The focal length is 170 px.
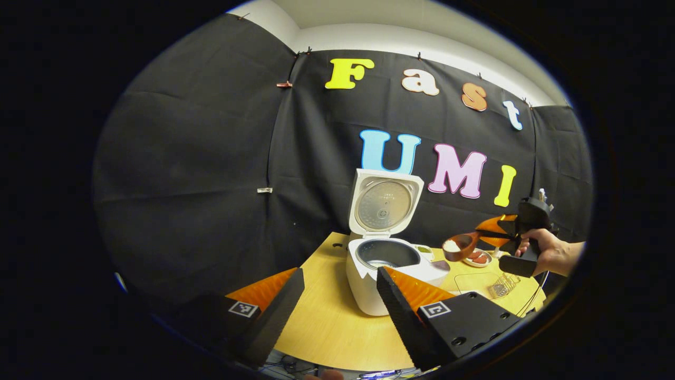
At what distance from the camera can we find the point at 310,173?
0.935 m

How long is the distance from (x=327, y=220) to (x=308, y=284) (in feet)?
1.776

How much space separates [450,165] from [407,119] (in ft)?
1.210

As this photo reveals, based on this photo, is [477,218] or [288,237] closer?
[477,218]

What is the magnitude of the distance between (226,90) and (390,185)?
0.827 metres

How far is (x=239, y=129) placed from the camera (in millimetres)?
649

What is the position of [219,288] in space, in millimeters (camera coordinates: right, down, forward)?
(-616, 550, 572)

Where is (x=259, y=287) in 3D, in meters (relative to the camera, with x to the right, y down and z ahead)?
(-0.059, 0.078, 0.096)

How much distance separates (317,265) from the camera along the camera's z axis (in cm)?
58.2

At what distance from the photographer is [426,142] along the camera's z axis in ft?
2.598

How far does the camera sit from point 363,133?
2.785 ft

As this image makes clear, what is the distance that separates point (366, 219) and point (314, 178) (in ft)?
1.597

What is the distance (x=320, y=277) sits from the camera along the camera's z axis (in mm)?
504

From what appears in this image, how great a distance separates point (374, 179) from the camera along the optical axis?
0.490 meters

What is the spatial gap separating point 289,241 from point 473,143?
4.315 feet

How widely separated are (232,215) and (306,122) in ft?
2.282

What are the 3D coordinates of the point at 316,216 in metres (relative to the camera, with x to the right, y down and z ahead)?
(-0.135, 0.145, 0.979)

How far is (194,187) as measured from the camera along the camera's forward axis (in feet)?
1.582

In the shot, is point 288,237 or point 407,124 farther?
point 288,237

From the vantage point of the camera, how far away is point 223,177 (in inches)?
24.50

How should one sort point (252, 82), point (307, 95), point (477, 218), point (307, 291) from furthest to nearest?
1. point (307, 95)
2. point (477, 218)
3. point (252, 82)
4. point (307, 291)

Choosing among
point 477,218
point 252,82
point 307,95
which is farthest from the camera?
point 307,95

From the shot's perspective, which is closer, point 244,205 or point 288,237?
point 244,205
